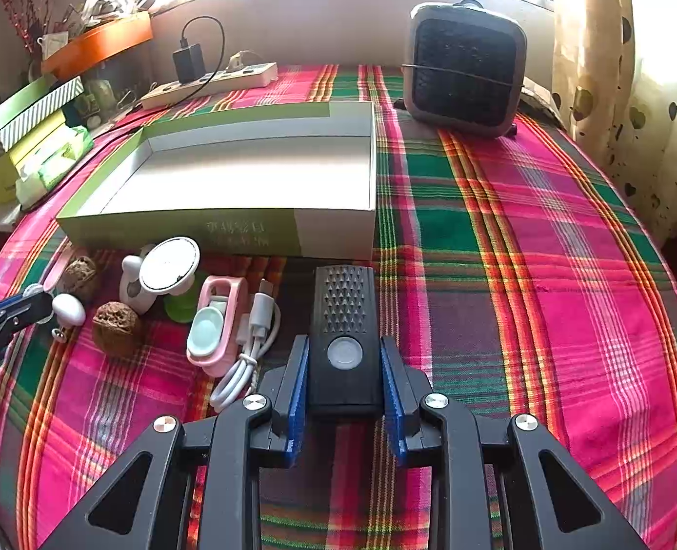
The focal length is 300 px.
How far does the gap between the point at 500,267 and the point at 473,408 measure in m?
0.085

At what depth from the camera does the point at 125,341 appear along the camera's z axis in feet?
0.392

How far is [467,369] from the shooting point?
0.399ft

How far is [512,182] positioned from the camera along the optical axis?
8.24 inches

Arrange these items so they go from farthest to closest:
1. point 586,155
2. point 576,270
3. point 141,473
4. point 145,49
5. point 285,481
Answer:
point 145,49 > point 586,155 > point 576,270 > point 285,481 > point 141,473

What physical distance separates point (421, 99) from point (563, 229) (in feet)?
0.582

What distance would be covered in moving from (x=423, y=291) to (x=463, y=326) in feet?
0.089

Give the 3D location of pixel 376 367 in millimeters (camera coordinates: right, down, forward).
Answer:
(14, 33, 103)

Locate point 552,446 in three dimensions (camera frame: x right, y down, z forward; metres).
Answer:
(0.054, 0.044, 0.053)

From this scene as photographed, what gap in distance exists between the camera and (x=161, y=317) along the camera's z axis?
0.470ft

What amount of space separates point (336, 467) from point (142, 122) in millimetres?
514

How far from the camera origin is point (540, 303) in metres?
0.139

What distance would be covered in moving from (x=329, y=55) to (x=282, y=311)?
0.545 metres

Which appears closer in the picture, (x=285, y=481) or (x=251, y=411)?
(x=251, y=411)

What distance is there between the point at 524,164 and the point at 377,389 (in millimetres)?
251

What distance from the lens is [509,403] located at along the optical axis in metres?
0.109

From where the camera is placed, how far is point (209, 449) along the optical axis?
6.0cm

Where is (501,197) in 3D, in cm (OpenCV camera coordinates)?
(12.1, -5.7, 19.5)

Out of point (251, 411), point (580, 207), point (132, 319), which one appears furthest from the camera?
point (580, 207)

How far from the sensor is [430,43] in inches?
7.95

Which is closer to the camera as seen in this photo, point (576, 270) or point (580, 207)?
point (576, 270)

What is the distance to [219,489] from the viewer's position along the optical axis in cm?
4.7

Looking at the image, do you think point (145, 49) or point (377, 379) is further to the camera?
point (145, 49)
